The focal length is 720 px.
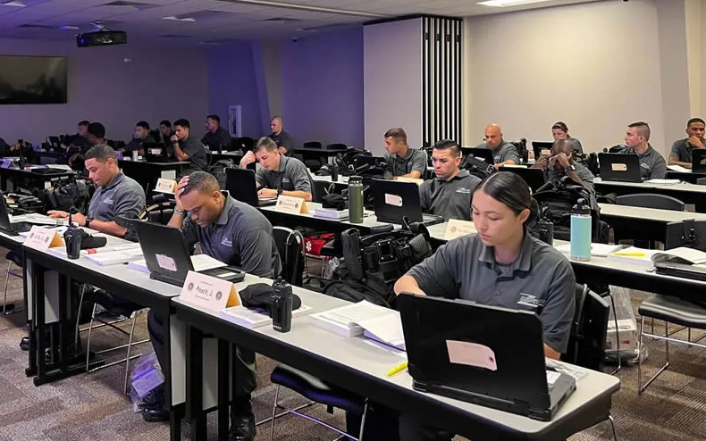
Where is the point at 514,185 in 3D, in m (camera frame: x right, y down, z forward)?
(0.51, -0.11, 2.29)

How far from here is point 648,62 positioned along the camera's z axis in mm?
8907

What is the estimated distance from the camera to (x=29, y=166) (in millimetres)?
8752

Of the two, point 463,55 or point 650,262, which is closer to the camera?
point 650,262

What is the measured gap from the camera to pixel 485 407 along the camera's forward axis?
5.39 feet

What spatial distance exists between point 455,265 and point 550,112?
312 inches

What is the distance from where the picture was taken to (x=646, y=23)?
8.84 m

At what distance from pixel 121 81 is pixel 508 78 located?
781 centimetres

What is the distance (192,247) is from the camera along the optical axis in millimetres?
3591

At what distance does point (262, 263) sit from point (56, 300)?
130 cm

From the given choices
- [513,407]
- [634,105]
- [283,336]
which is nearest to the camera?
[513,407]

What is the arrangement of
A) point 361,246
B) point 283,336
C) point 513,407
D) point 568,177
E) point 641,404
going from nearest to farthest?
point 513,407, point 283,336, point 361,246, point 641,404, point 568,177

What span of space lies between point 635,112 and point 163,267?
769 centimetres

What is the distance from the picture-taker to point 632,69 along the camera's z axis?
29.7ft

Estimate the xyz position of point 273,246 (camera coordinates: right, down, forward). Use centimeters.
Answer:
(-36, 12, 327)

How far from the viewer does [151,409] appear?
10.7 feet

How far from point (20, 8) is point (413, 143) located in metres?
5.47

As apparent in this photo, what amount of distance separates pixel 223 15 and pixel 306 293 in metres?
7.82

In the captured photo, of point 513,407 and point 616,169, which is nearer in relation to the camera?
point 513,407

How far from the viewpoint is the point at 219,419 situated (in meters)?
2.65

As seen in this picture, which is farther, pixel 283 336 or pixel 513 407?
pixel 283 336

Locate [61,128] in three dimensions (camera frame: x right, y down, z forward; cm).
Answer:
(-545, -171, 1333)

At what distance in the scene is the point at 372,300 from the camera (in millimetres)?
2770
